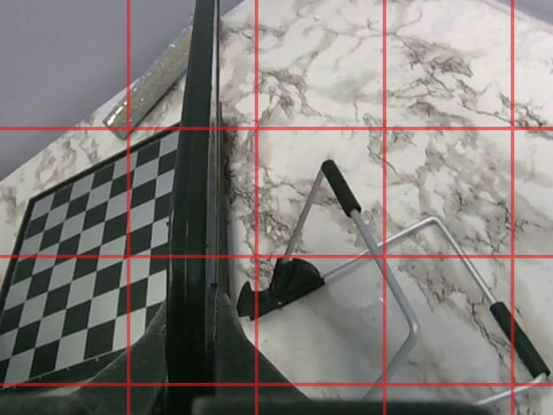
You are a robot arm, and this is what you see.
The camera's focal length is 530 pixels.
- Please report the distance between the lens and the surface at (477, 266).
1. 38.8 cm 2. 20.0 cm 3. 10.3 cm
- 1
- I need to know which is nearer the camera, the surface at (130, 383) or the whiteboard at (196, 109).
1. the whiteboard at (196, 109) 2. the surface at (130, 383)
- 2
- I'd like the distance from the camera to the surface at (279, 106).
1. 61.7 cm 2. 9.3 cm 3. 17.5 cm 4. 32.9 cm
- 1
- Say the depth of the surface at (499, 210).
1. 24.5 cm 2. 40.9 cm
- 2
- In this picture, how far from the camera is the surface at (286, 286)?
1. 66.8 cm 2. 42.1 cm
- 2
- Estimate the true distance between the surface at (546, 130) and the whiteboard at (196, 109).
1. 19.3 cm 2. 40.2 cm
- 2
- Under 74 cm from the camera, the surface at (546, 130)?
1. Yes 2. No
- 1
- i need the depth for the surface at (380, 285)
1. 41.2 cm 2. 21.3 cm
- 1
